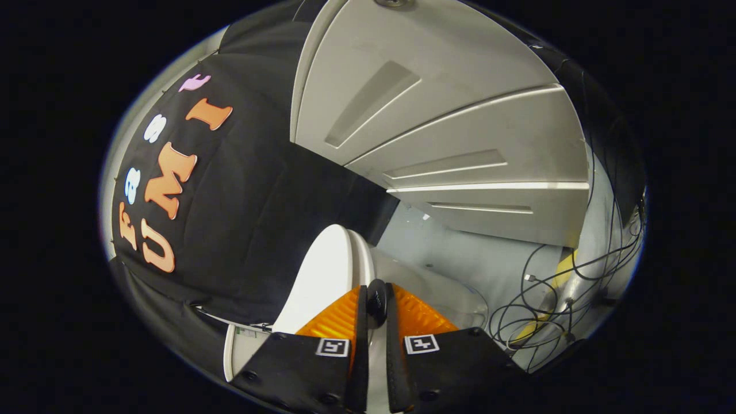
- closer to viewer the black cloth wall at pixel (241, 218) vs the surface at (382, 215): black cloth wall at pixel (241, 218)
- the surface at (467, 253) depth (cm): 47
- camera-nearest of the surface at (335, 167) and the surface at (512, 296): surface at (512, 296)
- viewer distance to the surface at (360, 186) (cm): 114
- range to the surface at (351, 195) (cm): 113
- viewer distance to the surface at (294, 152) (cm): 88
